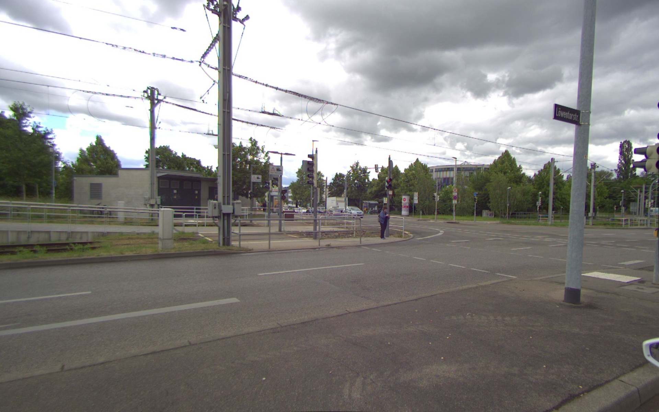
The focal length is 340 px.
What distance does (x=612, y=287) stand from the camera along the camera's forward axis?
21.0ft

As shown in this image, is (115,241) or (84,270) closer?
(84,270)

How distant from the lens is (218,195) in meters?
11.1

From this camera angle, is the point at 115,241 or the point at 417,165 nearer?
the point at 115,241

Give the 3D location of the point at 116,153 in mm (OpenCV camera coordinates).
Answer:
(-26888, -6623, 42080)

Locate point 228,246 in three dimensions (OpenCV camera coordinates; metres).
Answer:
(-3.20, 1.13, 10.49)

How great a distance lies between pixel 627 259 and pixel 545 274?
4.78m

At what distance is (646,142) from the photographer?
23.0 feet

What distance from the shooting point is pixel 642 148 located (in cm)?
716

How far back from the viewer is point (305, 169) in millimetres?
15055

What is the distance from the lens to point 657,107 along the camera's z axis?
6.81 metres

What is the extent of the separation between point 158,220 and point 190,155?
172 ft

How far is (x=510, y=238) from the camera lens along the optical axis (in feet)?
54.7

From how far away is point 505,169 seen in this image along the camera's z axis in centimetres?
6501

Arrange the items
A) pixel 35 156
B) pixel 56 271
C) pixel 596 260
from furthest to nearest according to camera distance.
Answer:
pixel 35 156
pixel 596 260
pixel 56 271

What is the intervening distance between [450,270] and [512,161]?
67.3 meters

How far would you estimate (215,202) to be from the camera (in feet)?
36.1

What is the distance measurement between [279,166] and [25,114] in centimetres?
2134

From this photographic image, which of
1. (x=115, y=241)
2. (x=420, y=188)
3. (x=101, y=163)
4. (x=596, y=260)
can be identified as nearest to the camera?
(x=596, y=260)

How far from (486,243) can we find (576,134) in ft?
33.1

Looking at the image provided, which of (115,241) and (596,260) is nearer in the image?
(596,260)

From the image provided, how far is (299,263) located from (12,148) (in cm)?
2982

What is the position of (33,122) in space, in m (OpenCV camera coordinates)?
(-21.88, -6.04, 24.73)
